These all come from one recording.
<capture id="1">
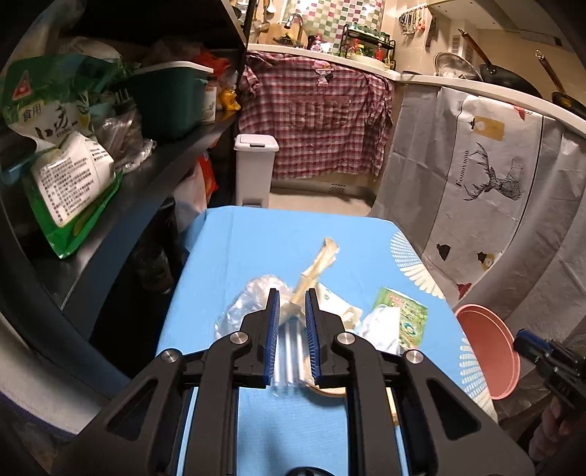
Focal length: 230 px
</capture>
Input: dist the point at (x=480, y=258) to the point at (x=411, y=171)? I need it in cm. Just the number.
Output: 51.8
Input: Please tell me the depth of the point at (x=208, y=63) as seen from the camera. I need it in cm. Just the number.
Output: 50.1
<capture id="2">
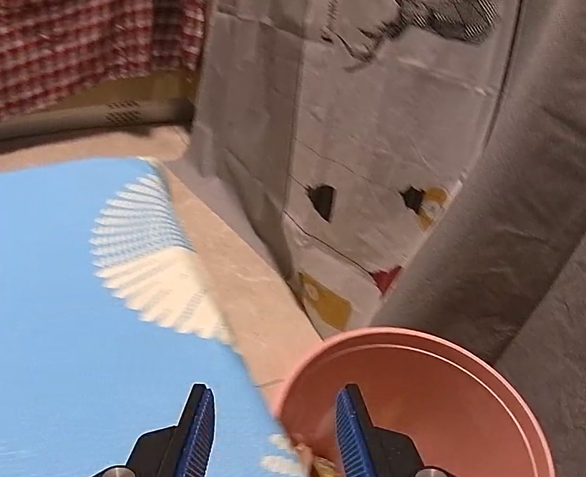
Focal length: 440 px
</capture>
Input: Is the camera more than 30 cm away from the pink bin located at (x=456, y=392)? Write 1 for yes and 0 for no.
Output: 1
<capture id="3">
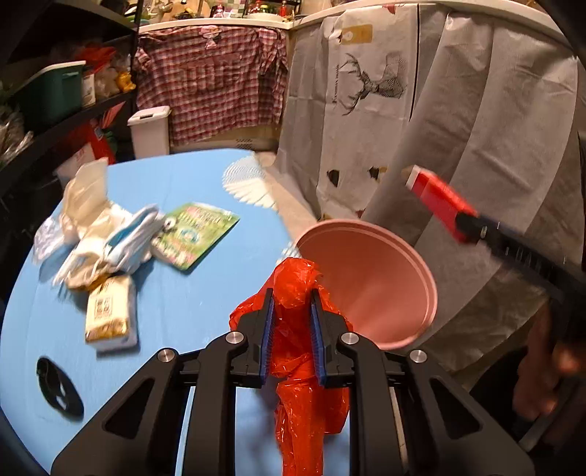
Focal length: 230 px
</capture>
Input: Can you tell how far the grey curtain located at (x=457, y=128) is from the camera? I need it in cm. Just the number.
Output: 28.9
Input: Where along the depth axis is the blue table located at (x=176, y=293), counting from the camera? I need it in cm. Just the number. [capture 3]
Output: 21.1
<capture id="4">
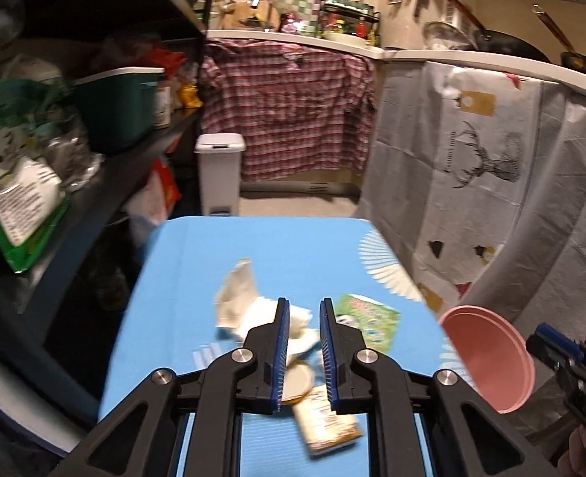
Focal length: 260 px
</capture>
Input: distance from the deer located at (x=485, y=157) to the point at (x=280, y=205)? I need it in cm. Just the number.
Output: 97.9
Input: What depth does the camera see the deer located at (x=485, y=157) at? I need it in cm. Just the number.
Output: 49.9
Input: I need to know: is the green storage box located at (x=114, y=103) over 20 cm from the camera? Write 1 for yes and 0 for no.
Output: 1
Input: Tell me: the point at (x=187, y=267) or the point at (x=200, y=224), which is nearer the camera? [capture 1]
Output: point at (x=187, y=267)
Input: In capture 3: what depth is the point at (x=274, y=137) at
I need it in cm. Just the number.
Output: 128.8
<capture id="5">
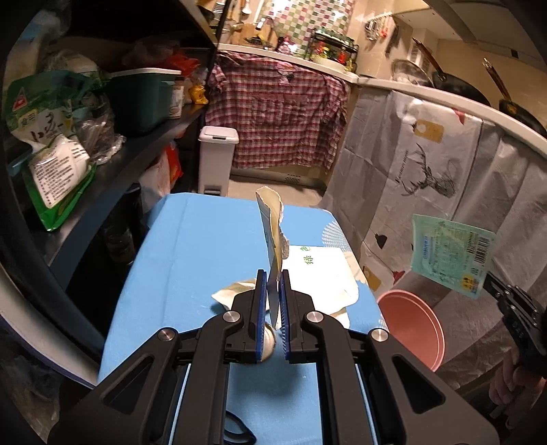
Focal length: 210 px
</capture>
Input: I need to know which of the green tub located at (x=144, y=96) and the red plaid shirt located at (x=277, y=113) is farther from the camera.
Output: red plaid shirt
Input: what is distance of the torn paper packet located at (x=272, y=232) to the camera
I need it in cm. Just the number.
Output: 11.7
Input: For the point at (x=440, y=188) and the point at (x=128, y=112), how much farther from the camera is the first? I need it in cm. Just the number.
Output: 14.4
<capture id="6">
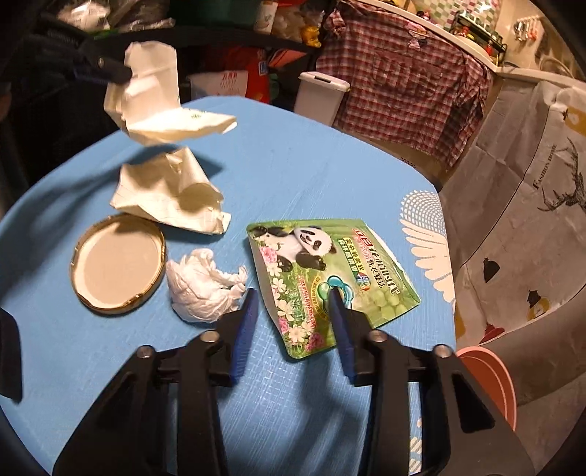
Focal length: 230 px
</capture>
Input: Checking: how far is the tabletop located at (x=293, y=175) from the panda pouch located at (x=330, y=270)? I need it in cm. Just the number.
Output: 12.6
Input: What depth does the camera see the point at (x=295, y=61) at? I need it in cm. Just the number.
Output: 78.2
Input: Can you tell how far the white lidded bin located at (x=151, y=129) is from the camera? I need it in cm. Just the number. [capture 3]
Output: 77.0
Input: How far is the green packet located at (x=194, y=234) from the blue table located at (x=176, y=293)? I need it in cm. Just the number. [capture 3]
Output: 8.2
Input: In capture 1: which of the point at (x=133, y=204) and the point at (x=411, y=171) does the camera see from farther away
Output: point at (x=411, y=171)
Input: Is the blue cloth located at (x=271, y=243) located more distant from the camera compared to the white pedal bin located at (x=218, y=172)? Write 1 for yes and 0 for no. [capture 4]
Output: 0
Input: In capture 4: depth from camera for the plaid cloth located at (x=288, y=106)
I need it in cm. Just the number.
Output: 108.8
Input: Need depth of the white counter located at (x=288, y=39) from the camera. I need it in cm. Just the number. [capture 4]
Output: 91.6
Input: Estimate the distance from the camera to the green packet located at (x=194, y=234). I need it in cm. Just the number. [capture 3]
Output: 26.3
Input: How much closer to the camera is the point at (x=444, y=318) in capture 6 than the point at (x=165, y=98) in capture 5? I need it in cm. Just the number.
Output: 29.6
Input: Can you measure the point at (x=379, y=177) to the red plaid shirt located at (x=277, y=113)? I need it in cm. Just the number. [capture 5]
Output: 67.3
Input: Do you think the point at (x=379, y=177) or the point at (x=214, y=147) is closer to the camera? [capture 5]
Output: point at (x=379, y=177)
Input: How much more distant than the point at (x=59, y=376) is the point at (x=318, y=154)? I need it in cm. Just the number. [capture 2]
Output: 40.1
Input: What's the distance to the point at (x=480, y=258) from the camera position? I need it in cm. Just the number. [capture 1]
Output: 51.3
